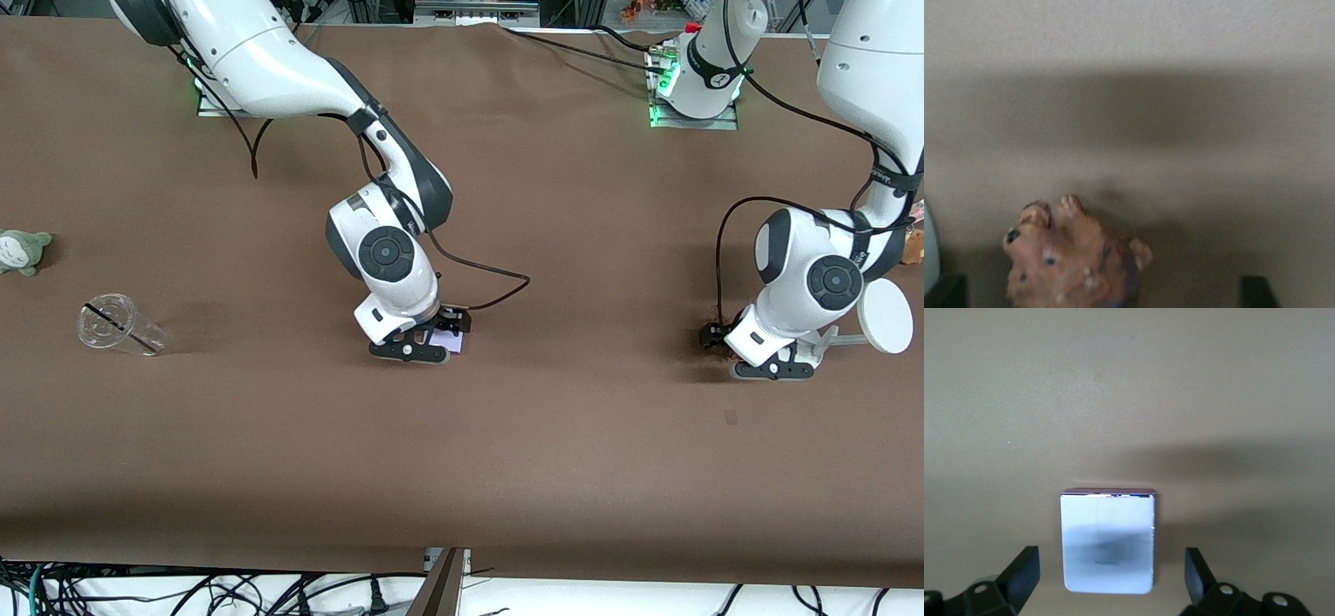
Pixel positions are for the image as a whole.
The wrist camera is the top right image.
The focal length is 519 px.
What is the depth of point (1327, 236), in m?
0.187
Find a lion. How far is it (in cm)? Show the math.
Pixel: (1076, 299)
Opposite edges: (1011, 302), (1136, 302)
Size in pixels = 1136 - 1011 = 125 px
Physical size ≈ 3.3 cm
Depth = focal length × physical size / size in pixels = 519 × 3.3 / 125 = 13.7 cm
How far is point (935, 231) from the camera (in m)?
0.195
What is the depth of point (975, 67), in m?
0.184
